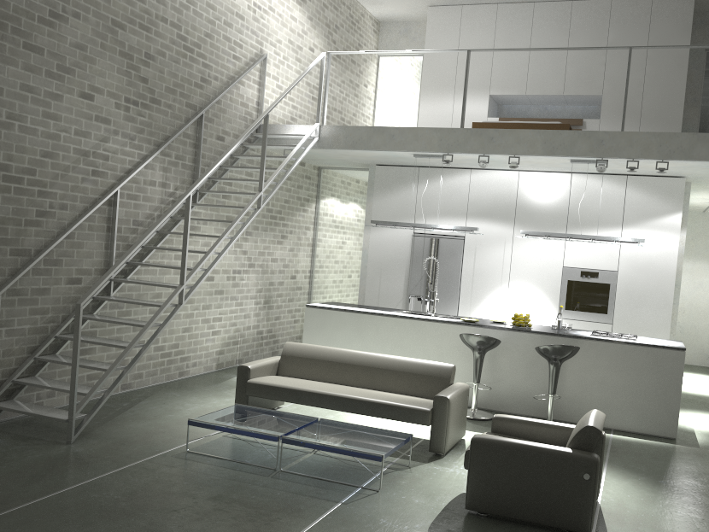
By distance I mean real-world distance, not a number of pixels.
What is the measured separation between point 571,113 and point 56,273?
30.6ft

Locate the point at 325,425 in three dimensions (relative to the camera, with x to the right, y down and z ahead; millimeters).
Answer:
(-244, 1320, 6232)

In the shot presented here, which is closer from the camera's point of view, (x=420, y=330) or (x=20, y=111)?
(x=20, y=111)

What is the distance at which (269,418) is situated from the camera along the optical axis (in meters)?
6.33

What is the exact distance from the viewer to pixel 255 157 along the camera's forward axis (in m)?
9.49

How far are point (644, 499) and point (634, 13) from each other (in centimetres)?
869

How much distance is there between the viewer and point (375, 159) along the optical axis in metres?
10.6

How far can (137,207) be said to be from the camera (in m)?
7.98

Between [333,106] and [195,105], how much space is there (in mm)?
4154

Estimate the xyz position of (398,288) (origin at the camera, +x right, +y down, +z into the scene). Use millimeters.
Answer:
(644, 326, 11102)

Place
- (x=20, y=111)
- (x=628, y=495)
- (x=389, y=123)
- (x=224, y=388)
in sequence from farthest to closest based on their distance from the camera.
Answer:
(x=389, y=123)
(x=224, y=388)
(x=20, y=111)
(x=628, y=495)

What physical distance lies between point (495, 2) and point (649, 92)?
2919 mm

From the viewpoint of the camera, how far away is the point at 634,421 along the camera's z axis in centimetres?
816

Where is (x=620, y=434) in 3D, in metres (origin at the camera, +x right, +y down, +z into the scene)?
(2.83, 1.79, 8.08)

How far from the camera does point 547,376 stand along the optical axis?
27.8ft

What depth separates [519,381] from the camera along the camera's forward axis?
860 centimetres

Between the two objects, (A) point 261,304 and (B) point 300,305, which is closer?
(A) point 261,304

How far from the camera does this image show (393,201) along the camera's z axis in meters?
11.1

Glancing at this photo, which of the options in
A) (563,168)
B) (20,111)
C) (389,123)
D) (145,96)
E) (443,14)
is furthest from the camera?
(389,123)

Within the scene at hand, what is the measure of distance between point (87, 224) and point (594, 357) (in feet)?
18.0

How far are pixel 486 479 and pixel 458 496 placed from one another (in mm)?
512

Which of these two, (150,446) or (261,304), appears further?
(261,304)

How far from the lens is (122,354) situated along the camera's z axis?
21.4 ft
